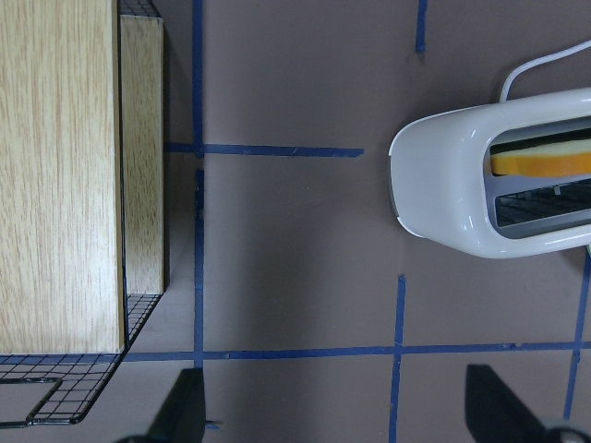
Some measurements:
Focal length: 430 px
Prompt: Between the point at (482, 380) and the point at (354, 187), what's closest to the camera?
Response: point at (482, 380)

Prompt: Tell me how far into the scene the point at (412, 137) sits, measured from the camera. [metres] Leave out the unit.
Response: 0.431

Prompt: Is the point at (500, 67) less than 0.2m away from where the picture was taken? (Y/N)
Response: N

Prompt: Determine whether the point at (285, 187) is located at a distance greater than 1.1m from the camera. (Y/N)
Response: N

